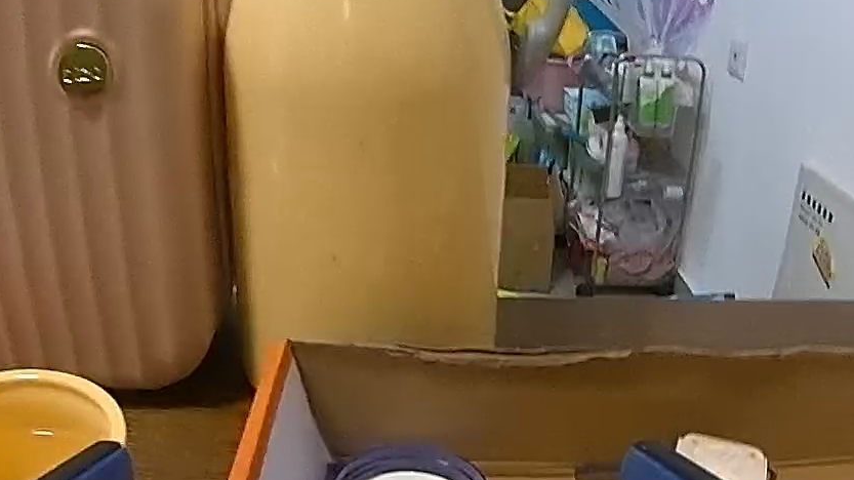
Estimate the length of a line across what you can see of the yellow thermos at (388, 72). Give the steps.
Real span ~ 13.3 cm
Edges: (226, 60), (511, 82)
Span in pixels = sqrt((511 - 226)**2 + (82 - 60)**2) = 286 px
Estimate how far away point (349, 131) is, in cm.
32.6
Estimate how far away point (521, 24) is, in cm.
252.8
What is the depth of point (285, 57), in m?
0.318
